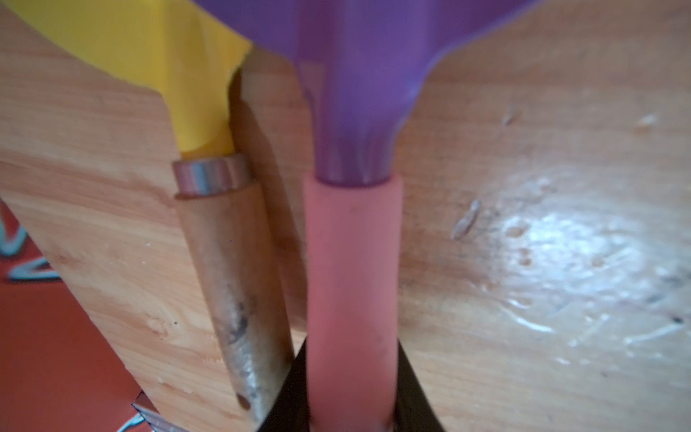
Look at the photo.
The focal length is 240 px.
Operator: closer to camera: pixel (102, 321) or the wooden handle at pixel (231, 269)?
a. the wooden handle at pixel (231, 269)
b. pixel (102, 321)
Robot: a
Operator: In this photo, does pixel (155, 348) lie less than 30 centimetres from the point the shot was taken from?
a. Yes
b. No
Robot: a
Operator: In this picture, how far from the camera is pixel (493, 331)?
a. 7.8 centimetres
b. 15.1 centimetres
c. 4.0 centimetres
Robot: a
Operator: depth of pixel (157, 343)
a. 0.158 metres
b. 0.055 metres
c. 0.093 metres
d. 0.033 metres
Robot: a
